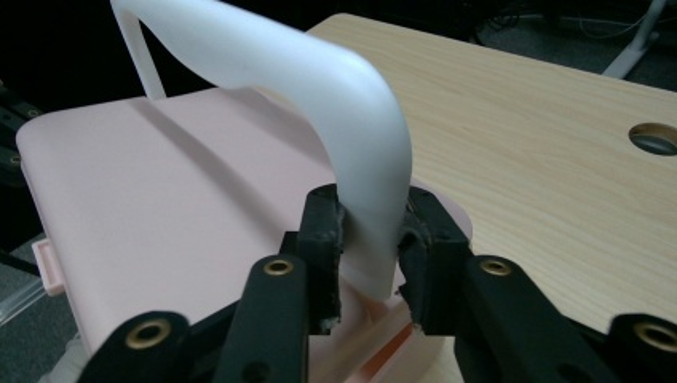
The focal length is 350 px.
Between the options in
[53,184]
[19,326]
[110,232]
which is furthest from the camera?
[19,326]

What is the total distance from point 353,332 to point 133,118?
7.28 inches

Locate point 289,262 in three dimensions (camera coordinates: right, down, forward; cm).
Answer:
(-1.0, 1.5, 7.2)

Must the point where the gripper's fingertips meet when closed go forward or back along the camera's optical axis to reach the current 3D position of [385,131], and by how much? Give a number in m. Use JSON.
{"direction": "back", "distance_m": 0.035}

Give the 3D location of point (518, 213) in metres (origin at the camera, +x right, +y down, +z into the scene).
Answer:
(0.171, 0.021, 0.327)

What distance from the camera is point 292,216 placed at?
138 mm

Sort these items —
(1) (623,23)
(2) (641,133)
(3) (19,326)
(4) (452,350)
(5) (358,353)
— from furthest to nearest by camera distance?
(1) (623,23) → (3) (19,326) → (2) (641,133) → (4) (452,350) → (5) (358,353)

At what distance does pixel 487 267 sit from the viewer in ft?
0.233

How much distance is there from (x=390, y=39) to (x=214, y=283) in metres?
0.562

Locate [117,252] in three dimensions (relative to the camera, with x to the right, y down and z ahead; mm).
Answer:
(-76, 21, 118)

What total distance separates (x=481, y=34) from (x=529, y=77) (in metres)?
1.446

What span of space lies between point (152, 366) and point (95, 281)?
70mm

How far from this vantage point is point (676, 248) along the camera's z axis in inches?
11.05

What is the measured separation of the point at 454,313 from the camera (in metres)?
0.078

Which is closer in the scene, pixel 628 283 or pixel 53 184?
pixel 53 184

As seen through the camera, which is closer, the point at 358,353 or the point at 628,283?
the point at 358,353

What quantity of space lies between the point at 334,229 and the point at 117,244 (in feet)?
0.298

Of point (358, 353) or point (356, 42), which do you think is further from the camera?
point (356, 42)

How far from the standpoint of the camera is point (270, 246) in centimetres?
11.9

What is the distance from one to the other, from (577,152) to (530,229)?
4.48 inches

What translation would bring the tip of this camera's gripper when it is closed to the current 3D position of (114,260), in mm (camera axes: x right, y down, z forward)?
(-83, 17, 2)

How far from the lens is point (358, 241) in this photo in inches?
3.82

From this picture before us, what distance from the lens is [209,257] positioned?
11.5 centimetres

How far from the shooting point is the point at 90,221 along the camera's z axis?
0.137 metres

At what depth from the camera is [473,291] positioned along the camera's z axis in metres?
0.067

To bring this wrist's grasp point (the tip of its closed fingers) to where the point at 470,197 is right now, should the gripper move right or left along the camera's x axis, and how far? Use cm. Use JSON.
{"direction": "right", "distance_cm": 12.4}

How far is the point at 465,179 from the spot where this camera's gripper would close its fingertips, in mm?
281
